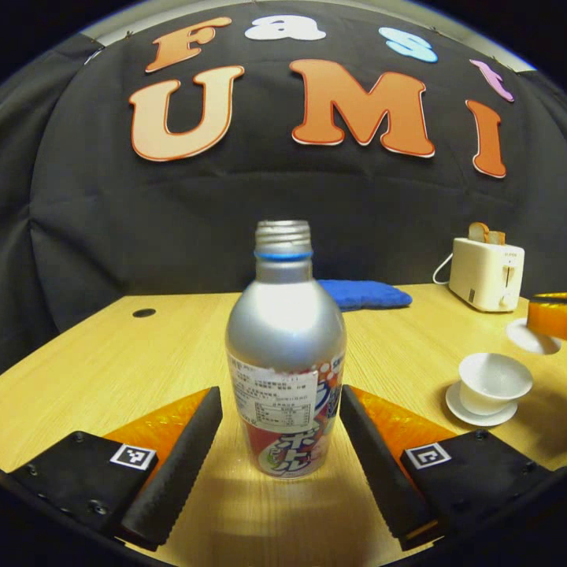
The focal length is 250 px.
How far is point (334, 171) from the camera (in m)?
0.471
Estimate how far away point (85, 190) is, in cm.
44.0
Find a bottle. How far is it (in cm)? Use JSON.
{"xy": [286, 337], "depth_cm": 9.4}
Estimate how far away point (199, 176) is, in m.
0.470
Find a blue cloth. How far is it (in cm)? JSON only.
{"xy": [366, 294], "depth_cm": 44.8}
